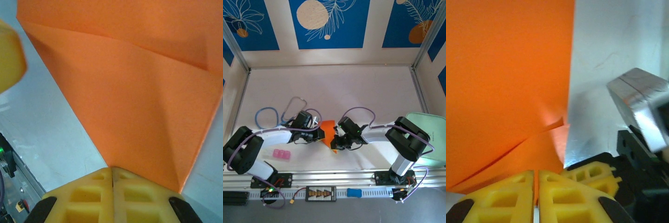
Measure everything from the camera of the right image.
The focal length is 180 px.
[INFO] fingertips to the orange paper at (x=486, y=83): Left: 2.5cm, up: 4.5cm, forward: 1.8cm.
